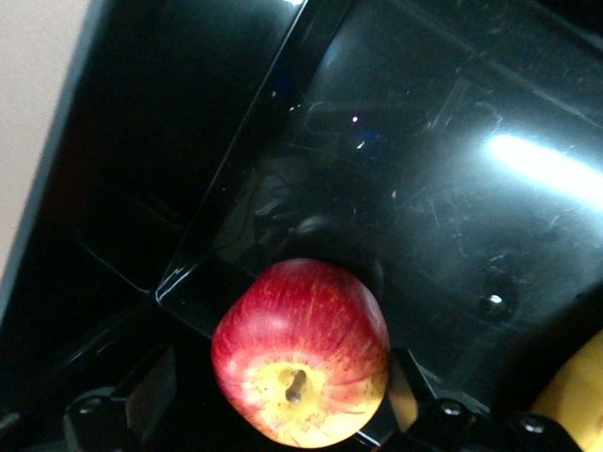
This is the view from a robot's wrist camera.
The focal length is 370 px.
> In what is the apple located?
In a black bin
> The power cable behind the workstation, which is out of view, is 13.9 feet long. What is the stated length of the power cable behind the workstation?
13.9 feet
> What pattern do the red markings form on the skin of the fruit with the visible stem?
Streaks
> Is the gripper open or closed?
Open
> The box near (443,198) is how far from the camera?
approx. 6.7 inches
